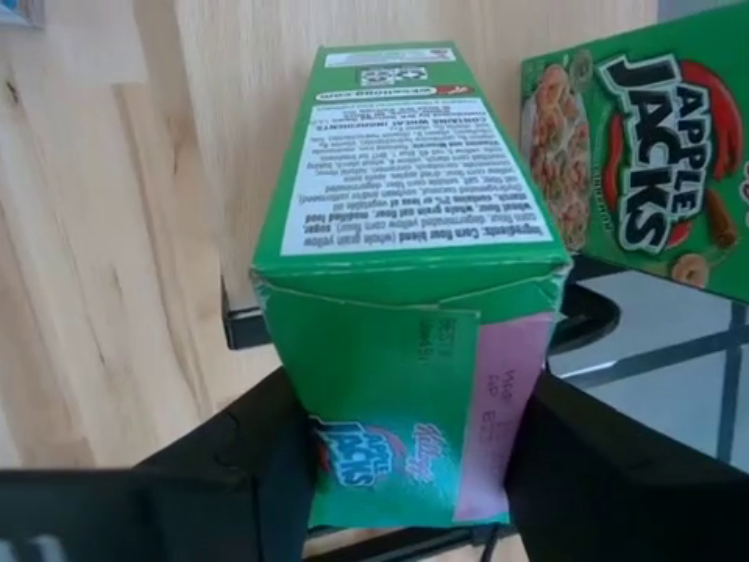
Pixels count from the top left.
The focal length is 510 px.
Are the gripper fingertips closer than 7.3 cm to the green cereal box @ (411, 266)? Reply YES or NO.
YES
